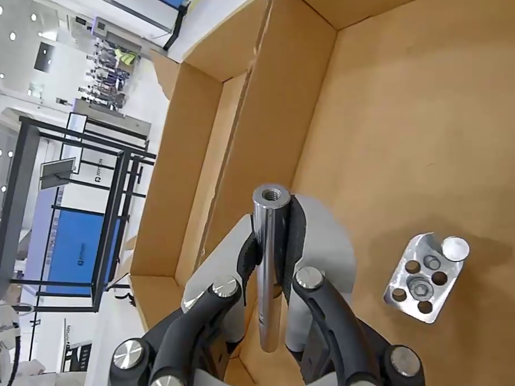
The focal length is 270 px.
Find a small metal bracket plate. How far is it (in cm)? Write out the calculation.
Location: (426, 277)
Endpoints: (405, 314), (444, 238)
Size in the image = √((444 - 405)² + (314 - 238)²) = 85 px
Actual size ≈ 4.2 cm
Depth = focal length · actual size / size in the image = 270 · 4.2 / 85 = 13.3 cm
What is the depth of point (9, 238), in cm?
104.4
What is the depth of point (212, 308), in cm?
7.7
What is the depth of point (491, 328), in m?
0.115
